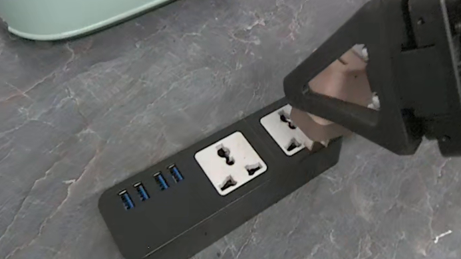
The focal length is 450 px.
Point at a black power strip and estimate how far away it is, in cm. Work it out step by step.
Pixel: (209, 200)
Edge pixels: (196, 142), (244, 222)
Apparent size = √((244 - 196)² + (222 - 142)²) = 93 px
True size ≈ 5.6 cm
Distance from the camera = focal length × true size / apparent size = 450 × 5.6 / 93 = 27.1 cm
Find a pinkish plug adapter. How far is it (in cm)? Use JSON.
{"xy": [337, 93], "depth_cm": 23.0}
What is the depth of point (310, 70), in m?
0.230
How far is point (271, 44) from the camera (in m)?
0.391
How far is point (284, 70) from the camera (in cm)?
37.4
